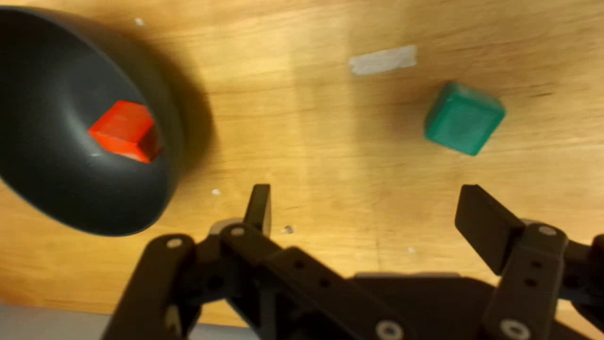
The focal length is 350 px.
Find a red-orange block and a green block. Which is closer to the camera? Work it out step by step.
Red-orange block: pixel (124, 131), depth ≈ 26.1 cm
Green block: pixel (464, 118), depth ≈ 20.2 cm
Depths: 20.2 < 26.1
Closer: green block
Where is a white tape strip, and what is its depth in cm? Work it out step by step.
Position in the image: (378, 62)
Endpoints: (351, 67), (415, 54)
Span in the image = √((415 − 351)² + (67 − 54)²) = 65 px
Actual span ≈ 4.1 cm
Depth = focal length × actual span ÷ span in the image = 350 × 4.1 ÷ 65 = 22.1 cm
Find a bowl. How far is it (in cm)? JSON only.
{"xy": [76, 69], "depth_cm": 27.8}
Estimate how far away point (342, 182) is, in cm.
27.8
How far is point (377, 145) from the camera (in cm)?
25.4
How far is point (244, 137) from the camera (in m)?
0.28
